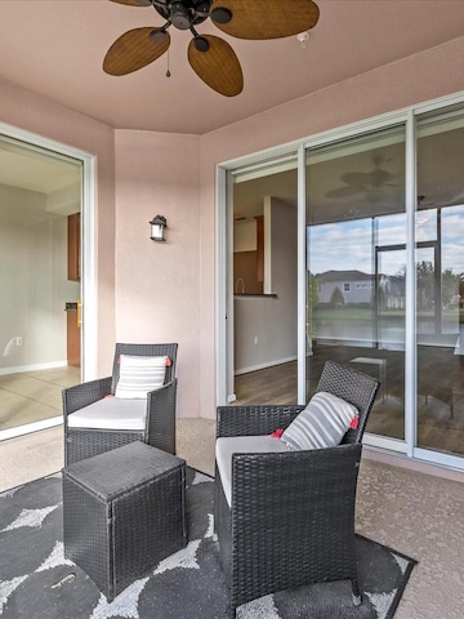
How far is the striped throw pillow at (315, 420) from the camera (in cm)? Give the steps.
Endpoints: (339, 397), (294, 450)
True size ≈ 31.3 cm
Apparent size = √((339 - 294)² + (450 - 397)²) = 70 px
Focal length ≈ 360 px
Distance = focal length · true size / apparent size = 360 · 31.3 / 70 = 161.0 cm
